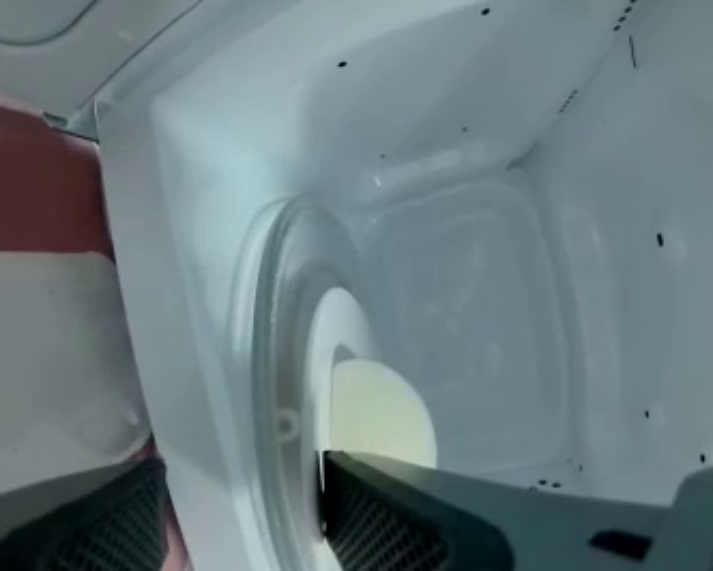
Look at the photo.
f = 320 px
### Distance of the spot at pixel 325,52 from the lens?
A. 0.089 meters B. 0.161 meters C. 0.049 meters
A. 0.089 meters

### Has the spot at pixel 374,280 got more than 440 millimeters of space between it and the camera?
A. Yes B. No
B. No

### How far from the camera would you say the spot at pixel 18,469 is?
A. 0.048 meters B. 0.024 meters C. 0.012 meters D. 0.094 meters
A. 0.048 meters

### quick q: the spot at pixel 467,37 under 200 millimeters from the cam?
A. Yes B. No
A. Yes

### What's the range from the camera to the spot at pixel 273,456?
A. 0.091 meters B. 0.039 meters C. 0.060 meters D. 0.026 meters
A. 0.091 meters

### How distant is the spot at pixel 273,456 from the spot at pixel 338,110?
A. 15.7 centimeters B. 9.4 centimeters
A. 15.7 centimeters

